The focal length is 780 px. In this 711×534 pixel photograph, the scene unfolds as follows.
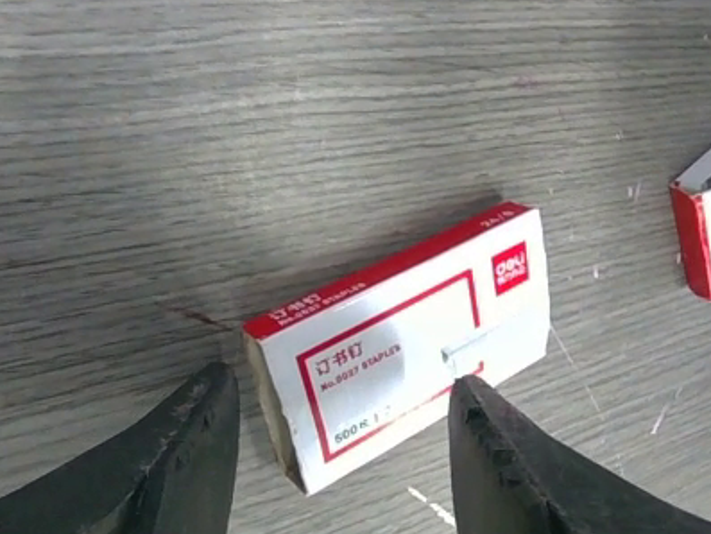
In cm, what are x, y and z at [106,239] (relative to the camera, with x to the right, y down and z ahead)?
(-4.2, -0.5, 13.0)

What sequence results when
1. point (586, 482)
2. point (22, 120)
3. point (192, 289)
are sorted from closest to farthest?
point (586, 482)
point (22, 120)
point (192, 289)

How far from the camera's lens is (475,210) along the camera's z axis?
17.3cm

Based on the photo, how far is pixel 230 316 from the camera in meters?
0.15

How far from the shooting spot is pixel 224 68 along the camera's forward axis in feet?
0.43

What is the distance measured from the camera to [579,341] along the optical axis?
20.8 centimetres

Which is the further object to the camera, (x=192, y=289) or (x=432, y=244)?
(x=432, y=244)

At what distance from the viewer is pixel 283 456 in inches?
6.24

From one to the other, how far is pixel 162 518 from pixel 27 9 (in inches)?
2.98

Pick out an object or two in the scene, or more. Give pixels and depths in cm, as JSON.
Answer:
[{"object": "red-and-white box", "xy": [398, 344], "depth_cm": 15.6}]

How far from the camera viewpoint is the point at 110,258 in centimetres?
13.1

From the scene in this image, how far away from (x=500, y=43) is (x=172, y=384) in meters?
0.10

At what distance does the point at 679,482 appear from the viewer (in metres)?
0.27

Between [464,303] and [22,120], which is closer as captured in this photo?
[22,120]

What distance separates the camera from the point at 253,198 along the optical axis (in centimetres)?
14.2

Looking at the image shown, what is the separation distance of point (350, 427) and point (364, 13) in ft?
0.26

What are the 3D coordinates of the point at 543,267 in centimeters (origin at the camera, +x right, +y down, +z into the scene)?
(4.2, 0.0, 17.3)

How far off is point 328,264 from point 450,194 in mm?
32
